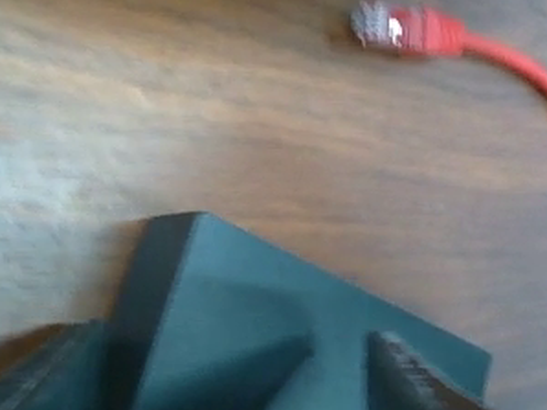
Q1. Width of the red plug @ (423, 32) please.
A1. I'd put it at 1.5 cm.

